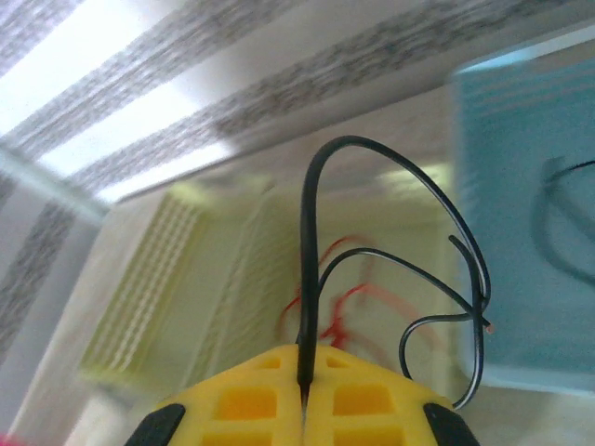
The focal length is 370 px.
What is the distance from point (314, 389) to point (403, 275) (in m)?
0.320

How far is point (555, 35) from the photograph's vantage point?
316 millimetres

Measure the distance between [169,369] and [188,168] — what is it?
39.4 centimetres

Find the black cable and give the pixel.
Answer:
[306, 279]

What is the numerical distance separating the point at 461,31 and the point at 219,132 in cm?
39.1

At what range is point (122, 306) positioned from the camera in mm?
501

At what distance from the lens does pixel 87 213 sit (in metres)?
0.871

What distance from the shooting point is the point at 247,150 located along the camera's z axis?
652 mm

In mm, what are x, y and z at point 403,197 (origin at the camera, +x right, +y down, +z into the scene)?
(105, -29, 365)

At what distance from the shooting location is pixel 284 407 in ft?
0.207

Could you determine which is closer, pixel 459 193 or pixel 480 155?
pixel 459 193

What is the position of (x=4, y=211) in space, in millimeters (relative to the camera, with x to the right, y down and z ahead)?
(-595, -32, 733)

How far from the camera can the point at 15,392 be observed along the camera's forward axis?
691 mm

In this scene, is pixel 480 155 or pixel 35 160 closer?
pixel 480 155

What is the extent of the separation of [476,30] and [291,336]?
41.6cm

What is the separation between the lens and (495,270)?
0.325 m

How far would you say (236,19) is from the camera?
0.455 meters

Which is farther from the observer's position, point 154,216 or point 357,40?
point 154,216
